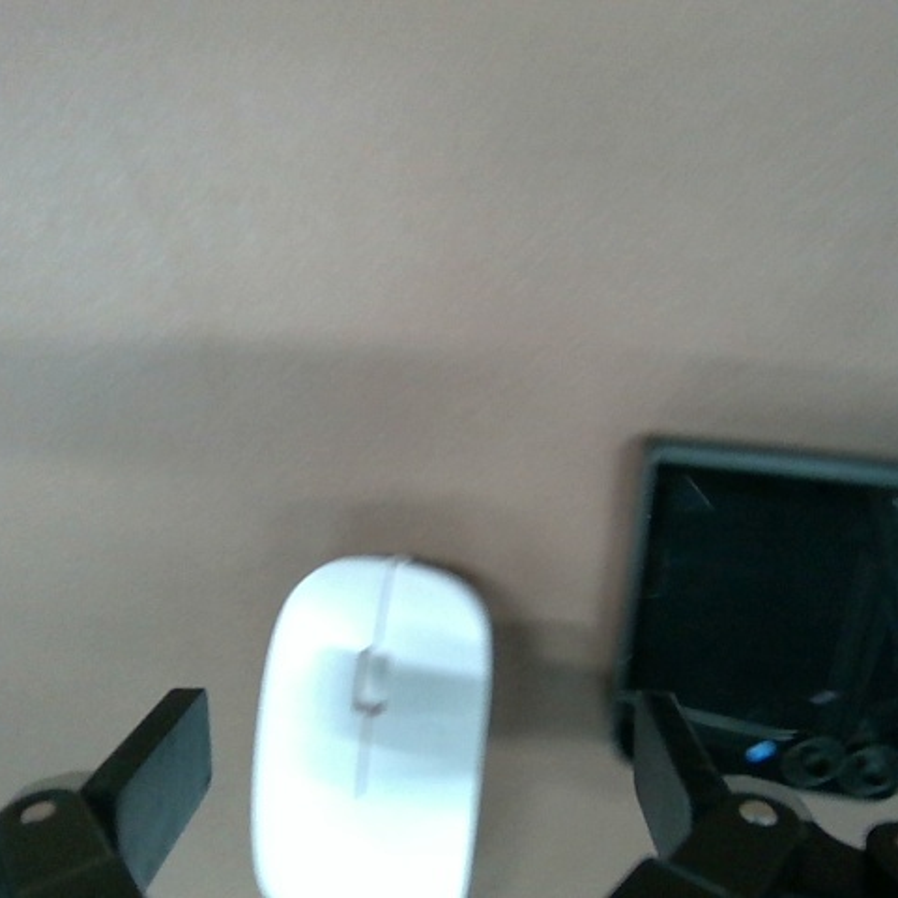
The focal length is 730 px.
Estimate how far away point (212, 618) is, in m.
0.201
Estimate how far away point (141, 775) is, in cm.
11.9
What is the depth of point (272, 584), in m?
0.197
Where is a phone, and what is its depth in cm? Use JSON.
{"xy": [784, 610], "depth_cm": 16.6}
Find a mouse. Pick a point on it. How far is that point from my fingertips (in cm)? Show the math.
Where the fingertips would meet: at (422, 731), depth ≈ 16.4 cm
Mouse: at (371, 726), depth ≈ 17.5 cm
Forward = object depth - fingertip depth = 17.5 - 16.4 = 1.1 cm
Right of the fingertips ≈ -1.3 cm
Down from the fingertips ≈ 0.3 cm
Distance = sqrt(forward^2 + right^2 + down^2) = sqrt(1.1^2 + (-1.3)^2 + 0.3^2) = 1.7 cm
